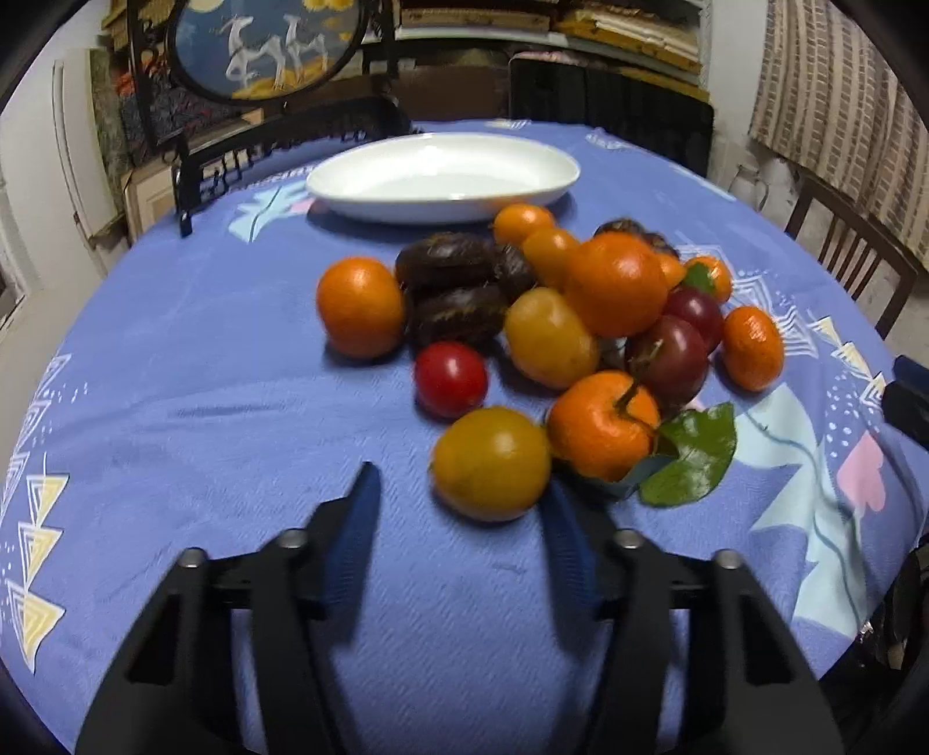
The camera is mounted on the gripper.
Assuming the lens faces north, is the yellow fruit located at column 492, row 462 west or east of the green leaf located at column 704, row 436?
west

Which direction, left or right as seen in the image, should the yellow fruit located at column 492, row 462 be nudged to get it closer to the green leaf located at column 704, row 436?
right

